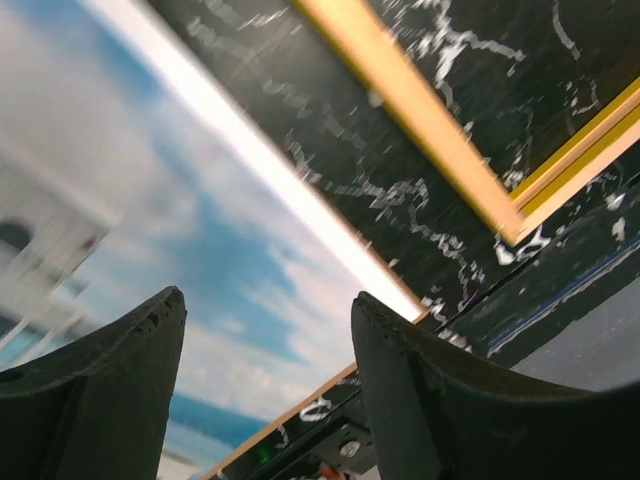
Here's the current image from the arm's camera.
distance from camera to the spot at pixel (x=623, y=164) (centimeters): 33.1
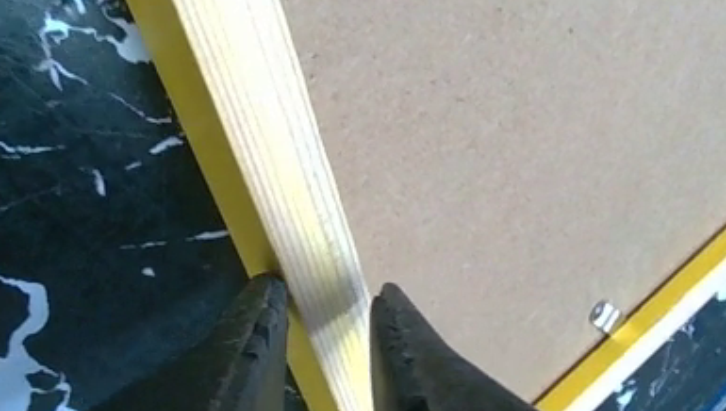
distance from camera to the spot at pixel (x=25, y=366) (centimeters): 13.8
